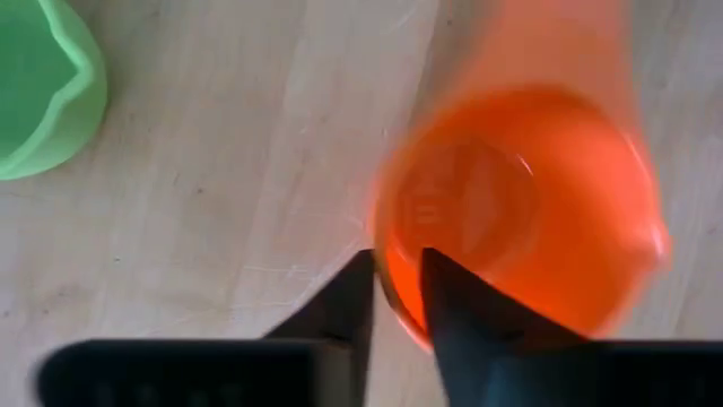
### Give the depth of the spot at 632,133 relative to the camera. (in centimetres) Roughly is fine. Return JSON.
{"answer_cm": 15}

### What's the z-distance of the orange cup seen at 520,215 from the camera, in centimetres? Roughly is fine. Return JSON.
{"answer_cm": 13}

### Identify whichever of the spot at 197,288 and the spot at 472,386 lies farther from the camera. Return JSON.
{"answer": "spot at 197,288"}

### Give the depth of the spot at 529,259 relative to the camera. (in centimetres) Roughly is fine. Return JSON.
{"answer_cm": 13}

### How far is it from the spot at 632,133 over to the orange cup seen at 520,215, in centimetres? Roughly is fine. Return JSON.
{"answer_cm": 7}

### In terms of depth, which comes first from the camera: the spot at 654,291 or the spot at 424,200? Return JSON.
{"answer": "spot at 424,200"}

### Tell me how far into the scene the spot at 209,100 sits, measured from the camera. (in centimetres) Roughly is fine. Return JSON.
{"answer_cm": 13}

